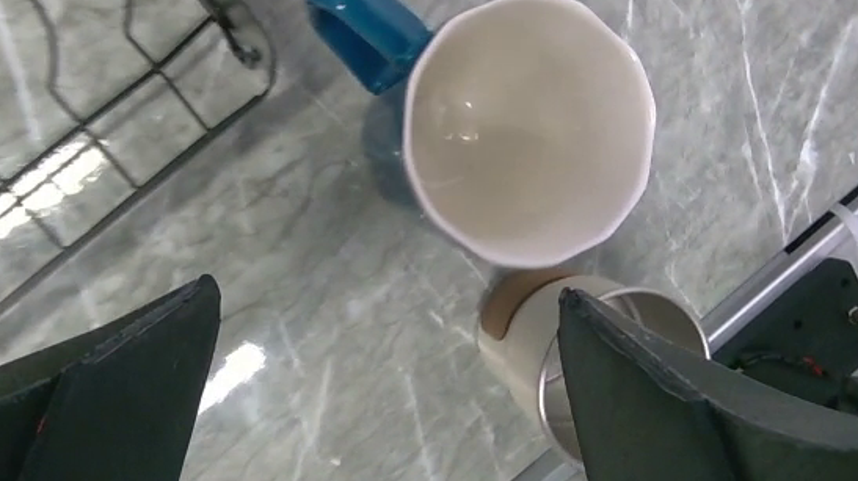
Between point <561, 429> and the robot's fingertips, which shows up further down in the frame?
point <561, 429>
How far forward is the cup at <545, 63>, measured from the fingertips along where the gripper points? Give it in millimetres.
86
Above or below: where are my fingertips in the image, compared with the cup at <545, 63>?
below
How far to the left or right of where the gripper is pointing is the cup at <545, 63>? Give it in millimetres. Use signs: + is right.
48
